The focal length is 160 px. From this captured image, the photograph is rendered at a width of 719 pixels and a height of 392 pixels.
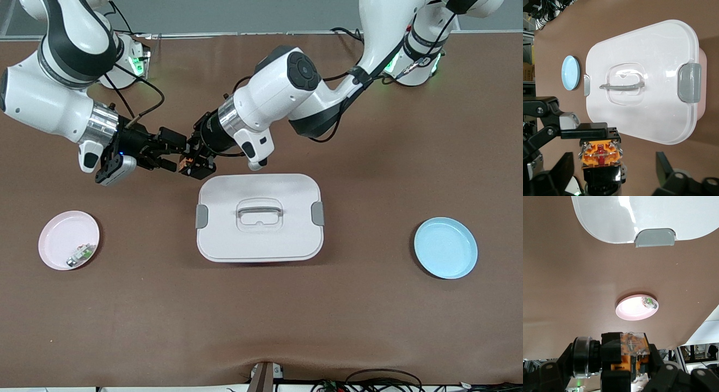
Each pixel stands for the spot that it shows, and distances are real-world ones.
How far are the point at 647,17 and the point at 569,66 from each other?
1.684 feet

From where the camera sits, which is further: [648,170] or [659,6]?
[648,170]

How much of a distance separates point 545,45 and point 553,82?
0.994ft

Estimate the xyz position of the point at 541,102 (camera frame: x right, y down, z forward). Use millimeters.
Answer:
(-90, 5, 180)

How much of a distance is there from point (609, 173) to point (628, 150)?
441 mm

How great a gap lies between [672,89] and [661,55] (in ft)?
0.23

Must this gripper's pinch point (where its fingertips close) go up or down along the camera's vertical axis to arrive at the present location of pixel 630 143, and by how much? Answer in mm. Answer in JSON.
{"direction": "down", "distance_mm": 104}

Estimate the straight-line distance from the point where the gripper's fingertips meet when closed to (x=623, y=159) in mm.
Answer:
474

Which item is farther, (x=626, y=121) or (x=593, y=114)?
(x=593, y=114)

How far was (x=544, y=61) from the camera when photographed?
1152mm

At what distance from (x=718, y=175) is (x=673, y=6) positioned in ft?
1.50

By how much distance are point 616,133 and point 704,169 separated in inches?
13.18

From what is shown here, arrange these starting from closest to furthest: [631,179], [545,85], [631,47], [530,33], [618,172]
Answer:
[618,172]
[631,47]
[631,179]
[545,85]
[530,33]

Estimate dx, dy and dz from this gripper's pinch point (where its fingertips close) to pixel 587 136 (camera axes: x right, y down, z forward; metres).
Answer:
(-0.031, -0.018, 0.012)

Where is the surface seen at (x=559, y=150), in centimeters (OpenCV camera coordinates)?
(-40.0, 34.2, 103.1)

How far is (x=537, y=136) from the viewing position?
0.19m

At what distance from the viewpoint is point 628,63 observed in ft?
1.18

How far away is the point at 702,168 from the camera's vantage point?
0.40 metres

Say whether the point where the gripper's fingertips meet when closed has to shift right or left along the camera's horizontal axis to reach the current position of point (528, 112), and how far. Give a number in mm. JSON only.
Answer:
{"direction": "left", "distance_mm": 99}

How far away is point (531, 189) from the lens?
9.9 centimetres

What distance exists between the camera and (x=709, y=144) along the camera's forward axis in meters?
0.38

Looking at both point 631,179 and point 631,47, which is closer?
point 631,47

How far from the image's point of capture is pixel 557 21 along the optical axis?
3.200 feet

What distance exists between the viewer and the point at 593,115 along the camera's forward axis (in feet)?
1.50

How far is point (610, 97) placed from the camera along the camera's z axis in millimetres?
408

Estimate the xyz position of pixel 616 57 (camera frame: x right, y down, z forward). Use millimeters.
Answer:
(-10, -98, 385)

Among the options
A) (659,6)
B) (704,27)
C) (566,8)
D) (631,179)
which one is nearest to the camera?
(704,27)
